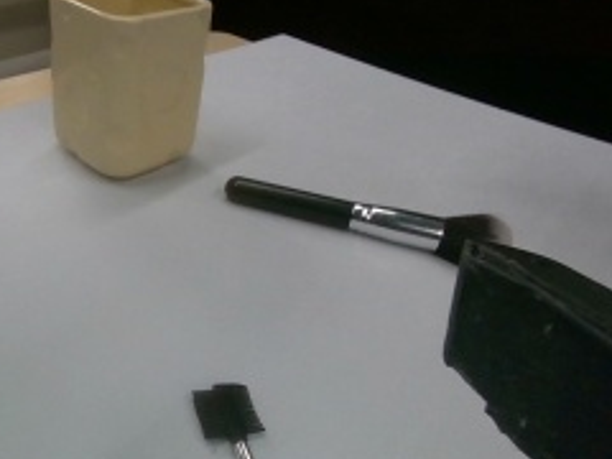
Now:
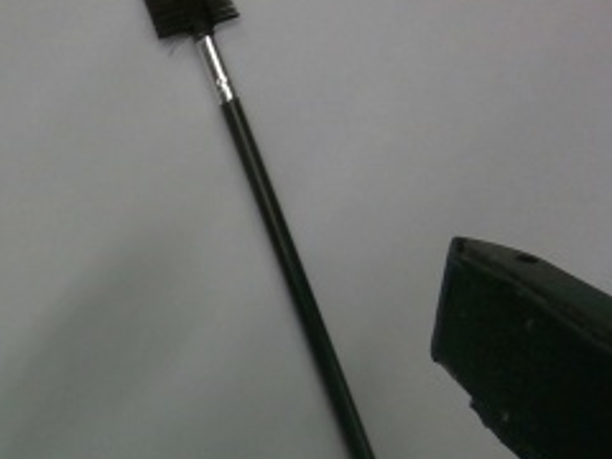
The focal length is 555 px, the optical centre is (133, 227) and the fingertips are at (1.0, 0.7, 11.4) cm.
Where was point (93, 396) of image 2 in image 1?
out of view
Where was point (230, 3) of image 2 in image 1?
[258, 421]
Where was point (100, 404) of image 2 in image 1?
out of view
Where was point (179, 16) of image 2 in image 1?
[221, 424]
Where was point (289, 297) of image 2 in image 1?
out of view
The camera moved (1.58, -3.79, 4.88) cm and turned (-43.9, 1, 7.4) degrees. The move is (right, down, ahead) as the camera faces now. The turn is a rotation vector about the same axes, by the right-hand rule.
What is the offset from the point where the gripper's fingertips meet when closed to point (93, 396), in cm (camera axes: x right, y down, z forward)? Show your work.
In image 1: out of view, so can't triangulate
Depth ≈ 14.9 cm
Right of the camera = (x − centre x) × depth ÷ focal length = (93 − 133) × 14.9 ÷ 555 = -1.1 cm
Down from the camera = (y − centre y) × depth ÷ focal length = (396 − 227) × 14.9 ÷ 555 = 4.5 cm
From the fingertips = (right, down, depth) − fingertips = (-1.1, 4.5, 14.9) − (1.0, 0.7, 11.4) = (-2.1, 3.8, 3.5) cm
Is that point where the fingertips would close? no
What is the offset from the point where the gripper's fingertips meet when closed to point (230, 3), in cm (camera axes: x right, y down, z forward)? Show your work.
In image 1: (258, 421)
Lens distortion: small
Corrected for the turn = (258, 421) rotated by (43.9, -1, -7.4) degrees = (249, -45)
Shift in y = -45 − 3 = -48 px
Pixels from centre = -45 − 227 = -272 px
Depth = (focal length × move down − pixels from centre × move ahead) ÷ shift = (555 × (-3.79) − (-272) × 4.88) ÷ (-48) = (-2103.45 − (-1327.36)) ÷ (-48) = -776.09 ÷ (-48) = 16.2 cm
Right of the camera = (x − centre x) × depth ÷ focal length = (230 − 133) × 16.2 ÷ 555 = 2.8 cm
Down from the camera = (y − centre y) × depth ÷ focal length = (3 − 227) × 16.2 ÷ 555 = -6.5 cm
From the fingertips = (right, down, depth) − fingertips = (2.8, -6.5, 16.2) − (1.0, 0.7, 11.4) = (1.8, -7.2, 4.8) cm
Is that point where the fingertips would close? no
